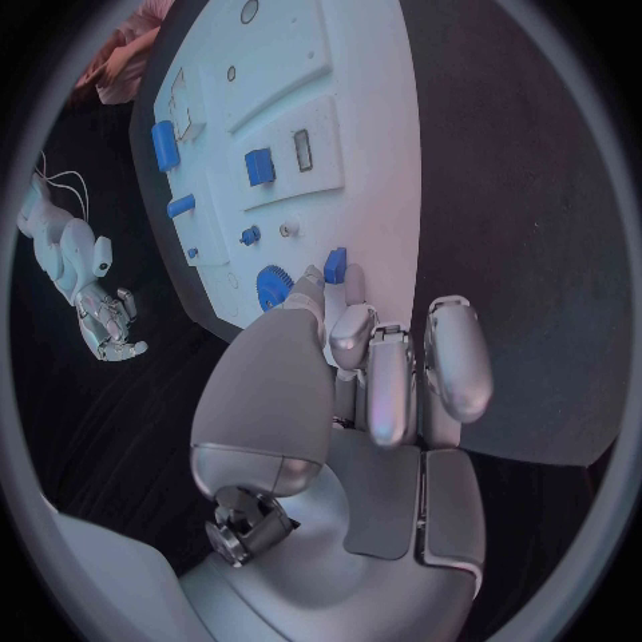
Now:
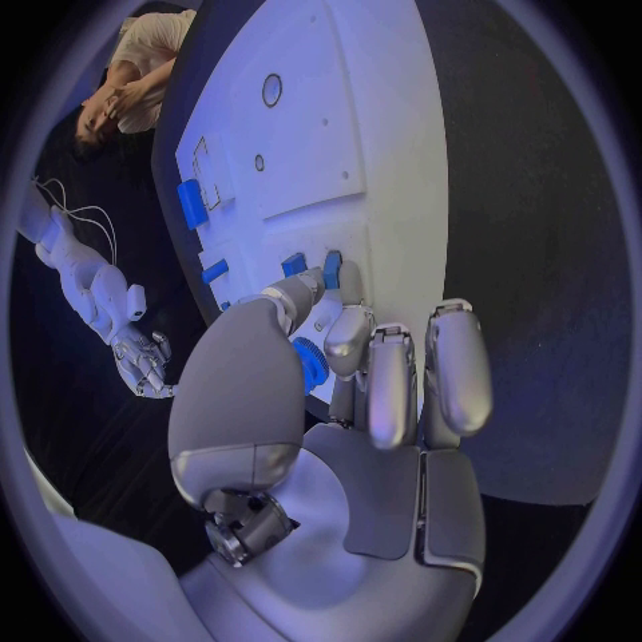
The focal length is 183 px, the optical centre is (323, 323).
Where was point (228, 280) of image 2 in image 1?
[194, 216]
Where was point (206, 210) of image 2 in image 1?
[177, 145]
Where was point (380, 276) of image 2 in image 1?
[350, 150]
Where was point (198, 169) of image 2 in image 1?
[173, 105]
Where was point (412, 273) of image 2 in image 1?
[385, 139]
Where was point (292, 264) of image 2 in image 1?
[254, 151]
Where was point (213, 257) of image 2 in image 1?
[181, 198]
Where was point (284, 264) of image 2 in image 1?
[245, 153]
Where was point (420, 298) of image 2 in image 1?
[397, 168]
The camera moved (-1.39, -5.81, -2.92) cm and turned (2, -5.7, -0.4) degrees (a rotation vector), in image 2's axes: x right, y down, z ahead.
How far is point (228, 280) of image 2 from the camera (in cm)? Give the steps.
Match in image 1: (194, 216)
Lens distortion: too large to triangulate
Depth by eye ≈ 25.3 cm
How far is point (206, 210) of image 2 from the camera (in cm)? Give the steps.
Match in image 1: (177, 145)
Lens distortion: too large to triangulate
Depth by eye ≈ 21.8 cm
